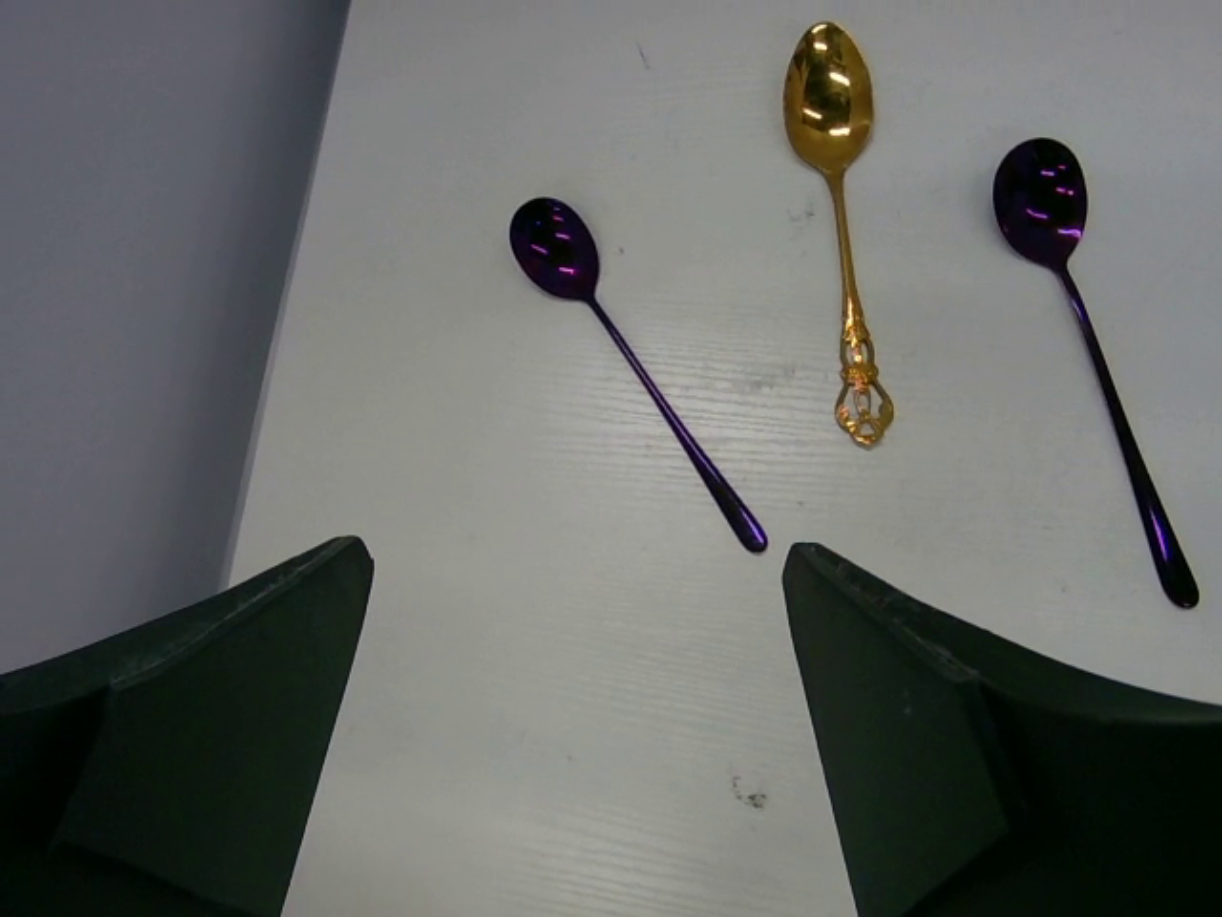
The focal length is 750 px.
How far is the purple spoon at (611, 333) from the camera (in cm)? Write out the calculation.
Real span: about 20.6 cm
Edge pixels: (525, 204), (756, 550)
Span in the image = sqrt((756 - 525)^2 + (550 - 204)^2) = 416 px
Depth = focal length * real span / span in the image = 750 * 20.6 / 416 = 37.1 cm
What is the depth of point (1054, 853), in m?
0.06
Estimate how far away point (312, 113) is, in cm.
47.4
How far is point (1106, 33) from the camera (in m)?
0.35
